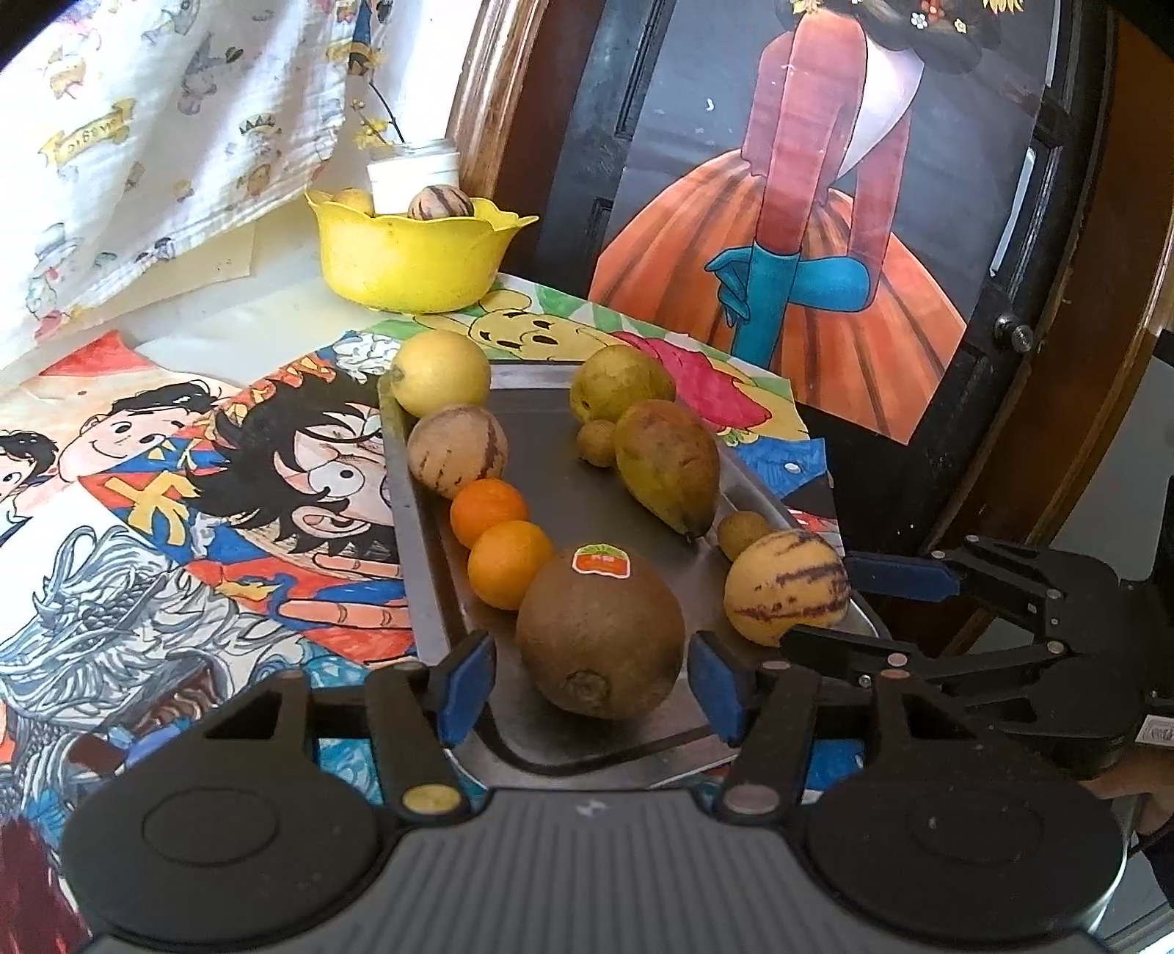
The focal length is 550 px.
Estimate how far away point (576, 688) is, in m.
0.152
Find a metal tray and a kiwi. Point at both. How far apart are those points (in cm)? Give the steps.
Metal tray: pixel (527, 740), depth: about 16.3 cm
Kiwi: pixel (601, 624), depth: about 15.4 cm
Offset across the image: about 4.7 cm
Depth offset = 16.3 - 15.4 = 0.9 cm
Distance = sqrt(offset across the image^2 + depth offset^2) = sqrt(4.7^2 + 0.9^2) = 4.8 cm
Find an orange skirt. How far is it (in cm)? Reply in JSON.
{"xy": [874, 365], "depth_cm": 76.6}
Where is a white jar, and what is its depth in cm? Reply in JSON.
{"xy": [413, 166], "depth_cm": 36.5}
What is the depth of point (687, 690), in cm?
19.1
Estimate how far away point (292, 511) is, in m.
0.218
